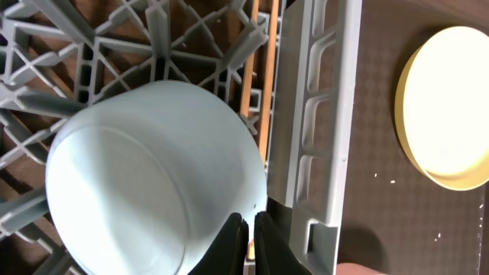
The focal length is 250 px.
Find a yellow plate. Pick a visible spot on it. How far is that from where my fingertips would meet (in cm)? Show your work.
Where the fingertips would meet: pixel (243, 225), depth ≈ 9.5 cm
Yellow plate: pixel (442, 94), depth ≈ 29.1 cm
Ahead = object depth - fingertip depth = 29.1 - 9.5 = 19.6 cm
Right of the fingertips ≈ 23.3 cm
Down from the fingertips ≈ -8.5 cm
Distance = √(ahead² + right² + down²) = √(19.6² + 23.3² + (-8.5)²) = 31.6 cm
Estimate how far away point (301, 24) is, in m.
0.187
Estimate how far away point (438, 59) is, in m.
0.284
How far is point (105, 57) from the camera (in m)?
0.182
